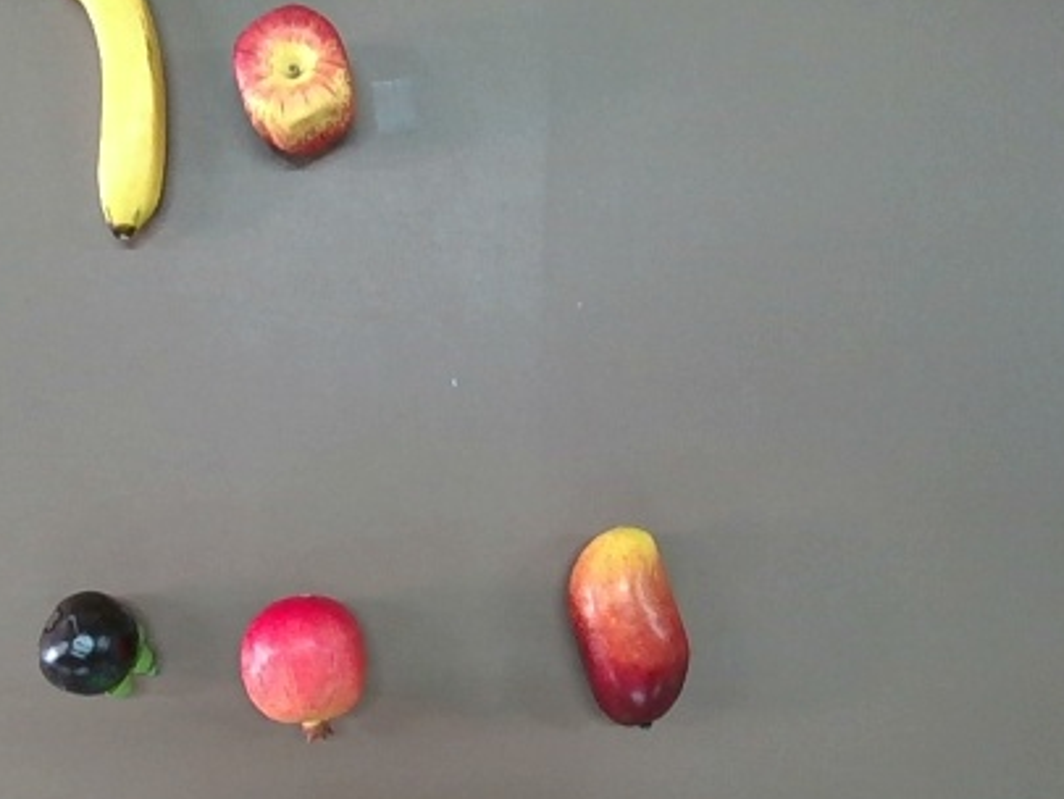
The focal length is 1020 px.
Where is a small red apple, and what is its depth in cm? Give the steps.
Location: (292, 74)
Edge pixels: (242, 99), (347, 64)
Size in pixels = sqrt((347 - 242)^2 + (99 - 64)^2) = 111 px
True size ≈ 6.0 cm
Depth = focal length * true size / size in pixels = 1020 * 6.0 / 111 = 55.1 cm
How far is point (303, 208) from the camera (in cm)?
61.3
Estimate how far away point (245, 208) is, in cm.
61.4
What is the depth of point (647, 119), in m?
0.604
